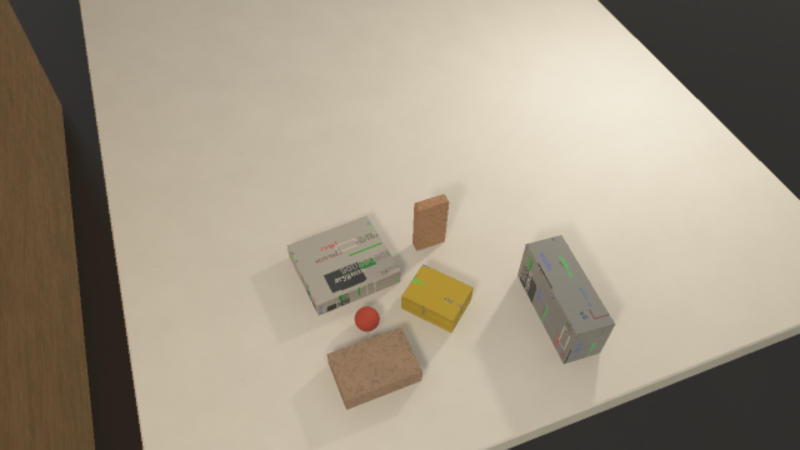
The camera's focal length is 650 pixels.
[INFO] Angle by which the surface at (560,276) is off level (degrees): 0
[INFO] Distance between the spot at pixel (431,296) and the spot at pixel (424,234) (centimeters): 8.4
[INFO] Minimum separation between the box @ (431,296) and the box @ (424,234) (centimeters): 3.7
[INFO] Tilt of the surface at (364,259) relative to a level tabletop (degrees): 0
